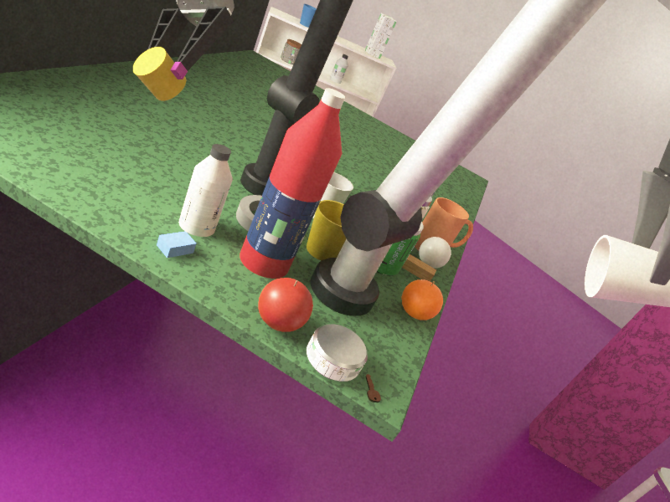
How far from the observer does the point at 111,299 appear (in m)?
1.932

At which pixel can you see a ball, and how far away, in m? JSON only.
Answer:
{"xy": [435, 252], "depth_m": 1.055}

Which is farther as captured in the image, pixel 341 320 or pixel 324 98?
pixel 341 320

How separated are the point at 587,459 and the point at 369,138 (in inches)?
64.96

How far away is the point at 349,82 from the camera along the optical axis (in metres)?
2.732

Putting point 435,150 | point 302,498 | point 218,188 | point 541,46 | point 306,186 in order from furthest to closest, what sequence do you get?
point 302,498 > point 218,188 > point 306,186 > point 435,150 > point 541,46

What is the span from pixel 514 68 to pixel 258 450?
1.448 meters

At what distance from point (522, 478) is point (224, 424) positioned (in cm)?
121.6

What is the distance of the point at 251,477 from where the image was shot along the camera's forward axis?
5.204 ft

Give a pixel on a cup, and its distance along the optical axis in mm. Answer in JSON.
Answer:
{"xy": [326, 231], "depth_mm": 906}

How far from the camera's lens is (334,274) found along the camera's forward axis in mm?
849

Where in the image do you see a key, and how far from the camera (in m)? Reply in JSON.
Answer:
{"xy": [372, 392], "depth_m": 0.722}

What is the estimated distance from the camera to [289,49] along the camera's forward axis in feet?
8.266

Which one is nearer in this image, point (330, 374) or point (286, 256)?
point (330, 374)

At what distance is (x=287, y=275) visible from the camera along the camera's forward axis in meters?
0.869

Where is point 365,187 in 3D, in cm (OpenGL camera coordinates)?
(7.8, 16.1, -130.2)

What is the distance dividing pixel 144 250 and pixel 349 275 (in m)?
0.320

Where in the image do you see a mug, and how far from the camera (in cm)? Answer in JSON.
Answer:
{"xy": [445, 222], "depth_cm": 109.0}

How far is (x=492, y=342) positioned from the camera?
9.065ft

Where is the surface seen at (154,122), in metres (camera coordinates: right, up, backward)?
(-0.396, 0.282, -1.121)

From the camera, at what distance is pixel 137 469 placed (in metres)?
1.465
